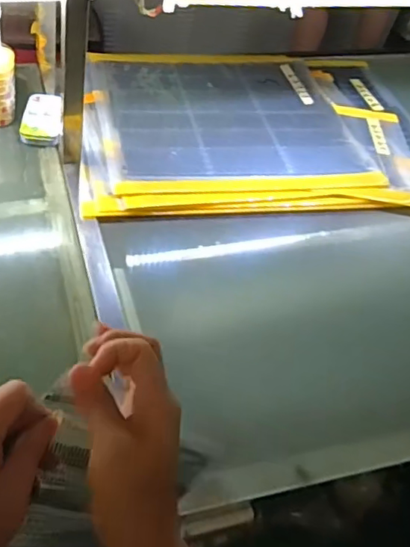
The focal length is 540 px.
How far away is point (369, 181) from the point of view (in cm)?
86.3

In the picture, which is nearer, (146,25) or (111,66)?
(111,66)

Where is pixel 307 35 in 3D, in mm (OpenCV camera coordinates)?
(383, -904, 2014)

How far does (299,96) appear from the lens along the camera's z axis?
1023 mm

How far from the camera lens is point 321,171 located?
0.876m

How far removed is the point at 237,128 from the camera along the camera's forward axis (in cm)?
90.7

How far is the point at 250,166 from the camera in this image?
0.862 m

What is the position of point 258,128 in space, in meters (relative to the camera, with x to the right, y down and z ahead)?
(0.089, -0.250, 0.921)

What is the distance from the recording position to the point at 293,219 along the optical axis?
3.595ft

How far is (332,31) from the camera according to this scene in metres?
1.990

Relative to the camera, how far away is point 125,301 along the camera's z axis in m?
0.678

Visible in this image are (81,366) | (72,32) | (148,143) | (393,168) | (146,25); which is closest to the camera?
(81,366)

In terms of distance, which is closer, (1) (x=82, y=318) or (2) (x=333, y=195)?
(1) (x=82, y=318)

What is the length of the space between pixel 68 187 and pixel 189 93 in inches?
12.90

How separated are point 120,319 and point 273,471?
0.225 m

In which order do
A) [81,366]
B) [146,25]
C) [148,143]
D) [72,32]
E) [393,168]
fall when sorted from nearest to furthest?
[81,366]
[72,32]
[148,143]
[393,168]
[146,25]

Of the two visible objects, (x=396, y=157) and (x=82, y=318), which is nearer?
(x=82, y=318)

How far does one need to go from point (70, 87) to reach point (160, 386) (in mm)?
483

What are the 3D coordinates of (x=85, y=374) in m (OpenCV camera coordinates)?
(-0.077, 0.063, 0.349)

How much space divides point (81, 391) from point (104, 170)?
0.502 m

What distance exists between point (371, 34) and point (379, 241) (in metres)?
1.330

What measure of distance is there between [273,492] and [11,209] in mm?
459

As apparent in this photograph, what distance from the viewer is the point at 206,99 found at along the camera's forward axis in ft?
3.116
